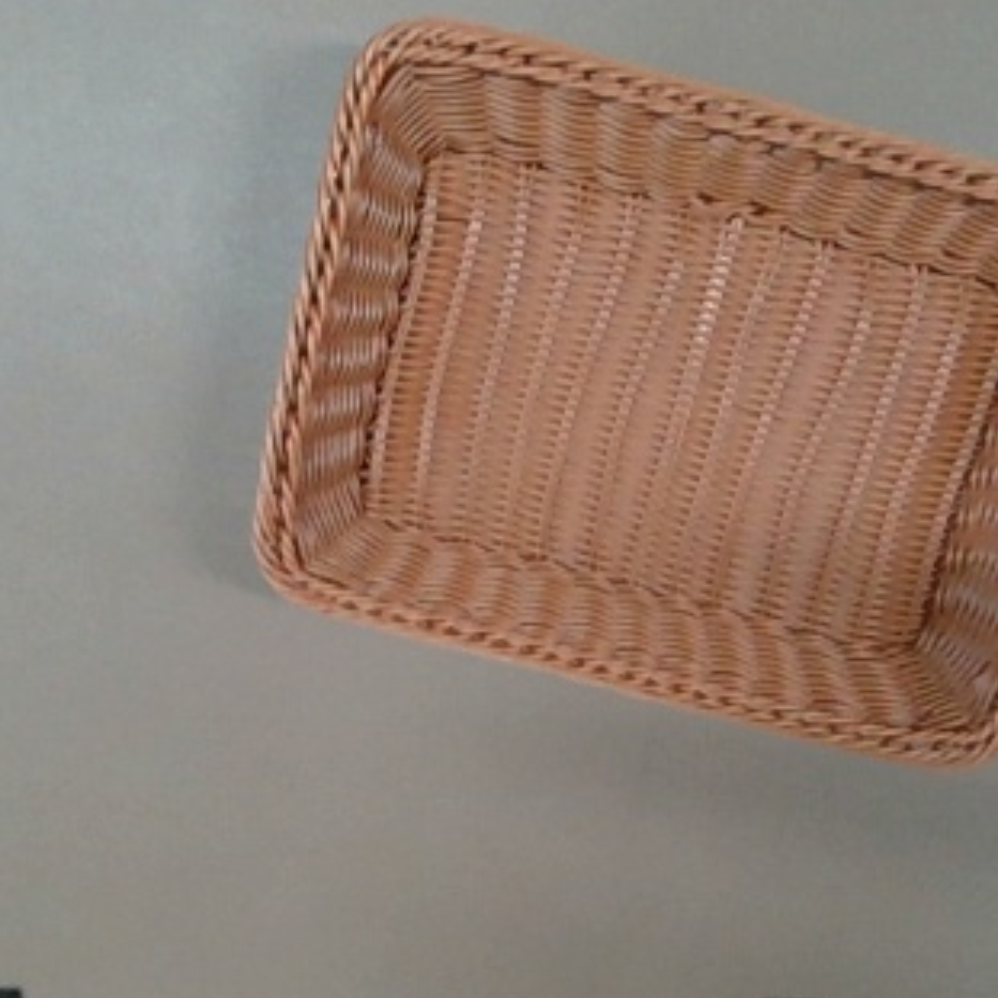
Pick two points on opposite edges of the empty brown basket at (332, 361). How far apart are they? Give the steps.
Actual size ~ 24.6 cm
Opposite edges: (624, 687), (778, 107)
Size in pixels = sqrt((778 - 624)**2 + (687 - 107)**2) = 600 px
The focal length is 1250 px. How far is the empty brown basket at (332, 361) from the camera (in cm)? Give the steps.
Distance = focal length * actual size / size in pixels = 1250 * 24.6 / 600 = 51.2 cm
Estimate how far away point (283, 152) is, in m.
0.559
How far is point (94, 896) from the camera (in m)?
0.632
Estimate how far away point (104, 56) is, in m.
0.553
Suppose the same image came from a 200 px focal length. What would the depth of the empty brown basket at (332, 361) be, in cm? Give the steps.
Distance = focal length * actual size / size in pixels = 200 * 24.6 / 600 = 8.2 cm
